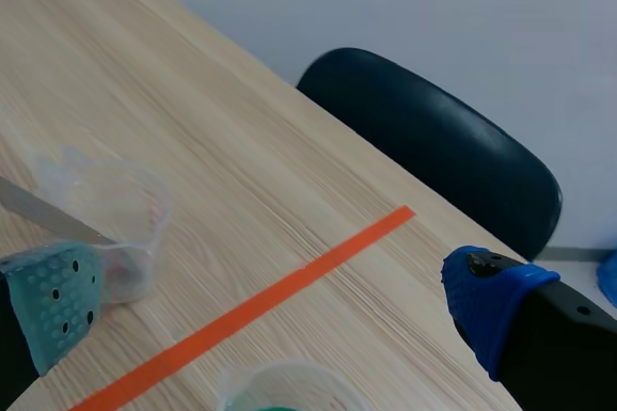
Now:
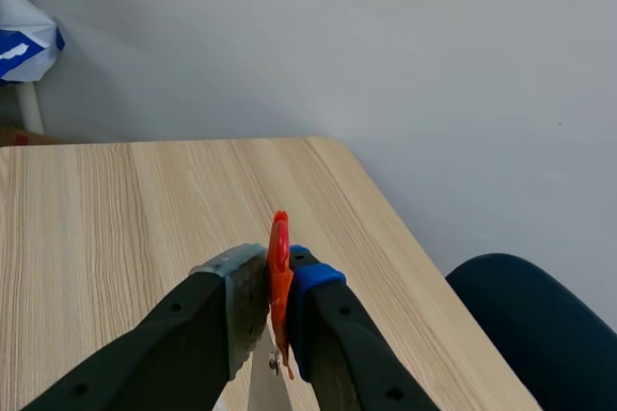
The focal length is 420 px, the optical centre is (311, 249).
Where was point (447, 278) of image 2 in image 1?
[297, 87]
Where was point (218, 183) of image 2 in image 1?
[31, 31]
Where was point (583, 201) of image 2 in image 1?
[404, 18]
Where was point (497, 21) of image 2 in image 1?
out of view
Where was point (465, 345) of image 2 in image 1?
[323, 129]
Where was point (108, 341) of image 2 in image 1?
out of view
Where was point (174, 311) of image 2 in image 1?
on the gripper
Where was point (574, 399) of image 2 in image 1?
[420, 149]
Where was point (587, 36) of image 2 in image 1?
out of view
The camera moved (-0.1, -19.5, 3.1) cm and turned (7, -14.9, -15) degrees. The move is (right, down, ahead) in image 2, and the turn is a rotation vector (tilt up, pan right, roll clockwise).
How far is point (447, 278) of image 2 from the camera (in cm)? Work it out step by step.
Match in image 1: (297, 87)
Lens distortion: small
Corrected for the turn = (297, 87) rotated by (-7, 14.9, 15) degrees = (442, 155)
Parallax in y = 155 - 278 = -123 px
Pixels from centre = 155 - 249 = -94 px
Depth = (focal length × move down - pixels from centre × move ahead) / parallax = (420 × (-19.5) - (-94) × 3.1) / (-123) = (-8190 - (-291.4)) / (-123) = -7898.6 / (-123) = 64.2 cm
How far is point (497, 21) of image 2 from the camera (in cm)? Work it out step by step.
Match in image 1: out of view, so can't triangulate
Depth ≈ 64.0 cm
